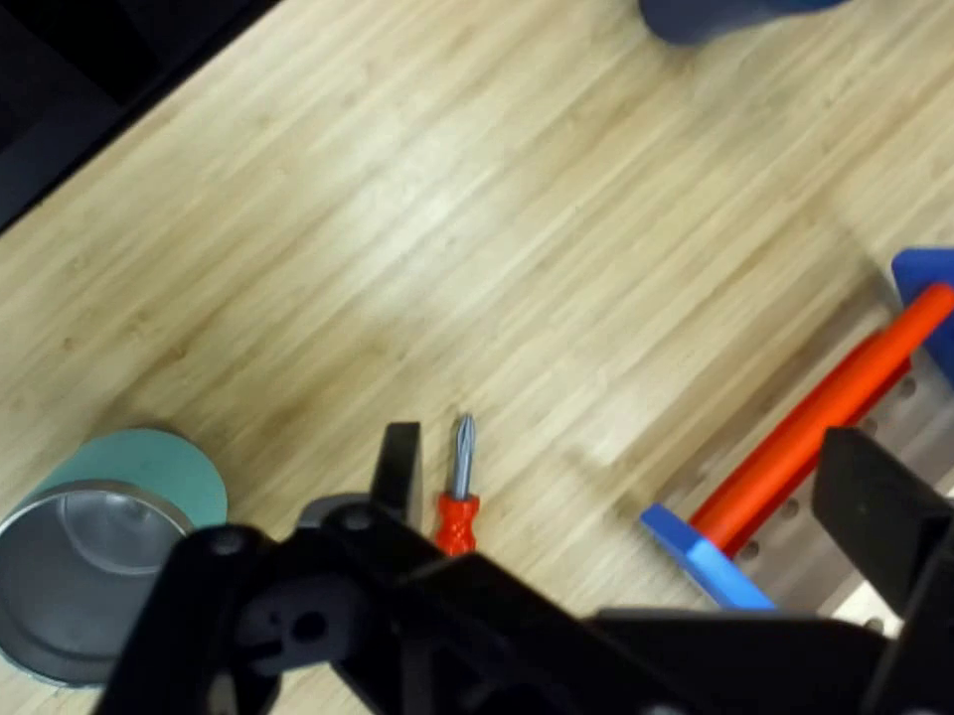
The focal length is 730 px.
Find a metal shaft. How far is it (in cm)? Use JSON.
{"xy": [463, 448], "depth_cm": 43.6}
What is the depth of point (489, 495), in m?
0.46
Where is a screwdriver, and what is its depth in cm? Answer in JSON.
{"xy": [459, 502], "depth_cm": 43.2}
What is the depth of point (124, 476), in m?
0.32
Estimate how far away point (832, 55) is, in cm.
46.7
